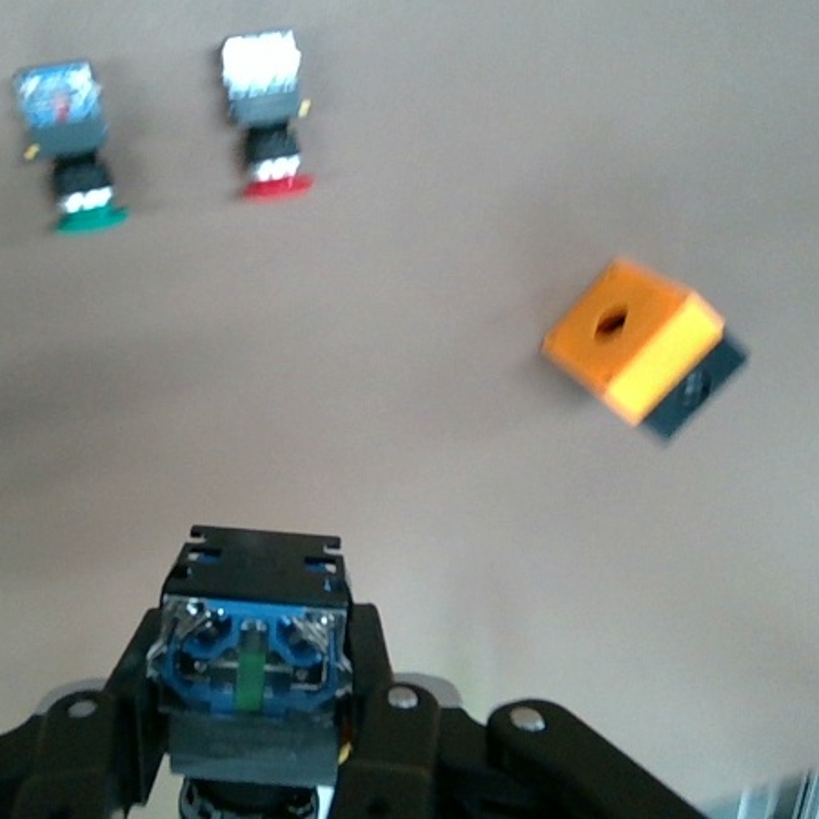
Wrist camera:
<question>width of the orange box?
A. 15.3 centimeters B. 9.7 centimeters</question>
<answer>B</answer>
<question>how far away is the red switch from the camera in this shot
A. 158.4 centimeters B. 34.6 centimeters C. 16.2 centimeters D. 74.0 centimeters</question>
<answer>B</answer>
